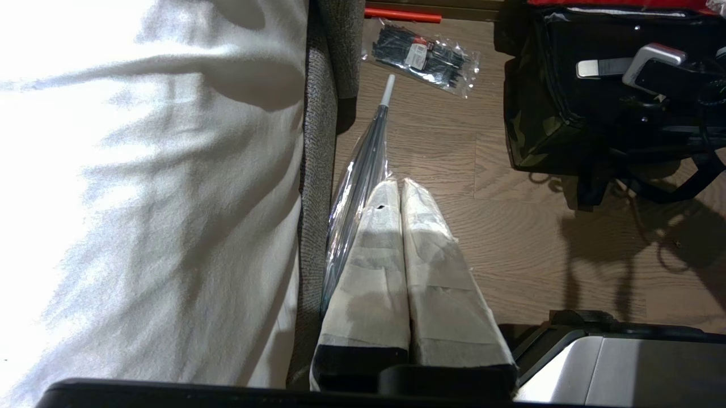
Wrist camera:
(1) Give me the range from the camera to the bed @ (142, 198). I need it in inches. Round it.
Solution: 6 inches
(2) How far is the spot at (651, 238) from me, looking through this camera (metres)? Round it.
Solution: 0.67 metres
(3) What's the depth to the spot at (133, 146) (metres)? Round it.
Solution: 0.15 metres
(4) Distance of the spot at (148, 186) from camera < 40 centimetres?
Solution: Yes
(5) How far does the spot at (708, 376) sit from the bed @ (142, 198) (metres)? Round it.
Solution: 0.59 metres
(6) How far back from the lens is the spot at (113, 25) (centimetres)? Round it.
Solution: 14 centimetres
